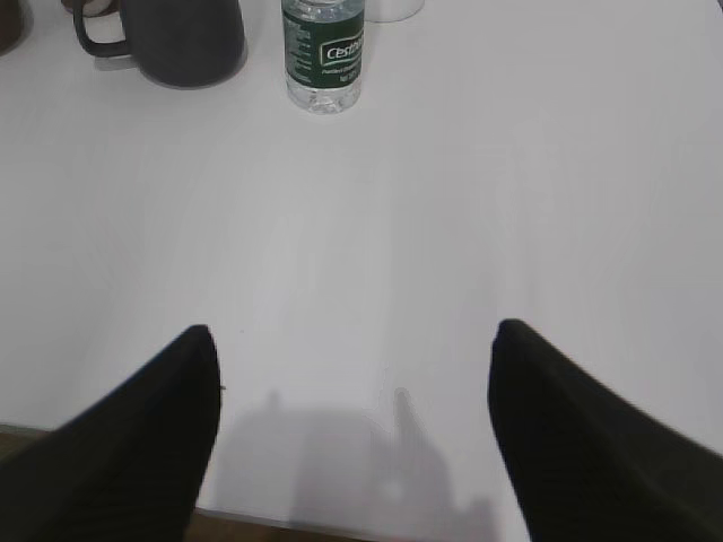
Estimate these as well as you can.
Depth reading at the spot at pixel column 495, row 395 (centimetres)? Answer in JSON. -> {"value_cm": 11.8}
I want to know how far the spot at pixel column 271, row 515 is from the camera. I need it in centimetres. Answer in JSON. -> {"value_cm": 26.7}
How far from the camera would you say the spot at pixel column 364, row 282 is (centimetres)? Answer in JSON. -> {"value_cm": 33.9}
How far away from the viewer does the spot at pixel column 259, row 18 sit (centimetres)? Answer in JSON. -> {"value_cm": 48.6}
Looking at this photo, what's the depth of the spot at pixel column 608, row 422 (centimetres)? Answer in JSON. -> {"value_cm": 8.0}
How far is the spot at pixel column 499, row 436 from where the picture was taken (centimetres)? Answer in JSON. -> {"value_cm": 11.6}
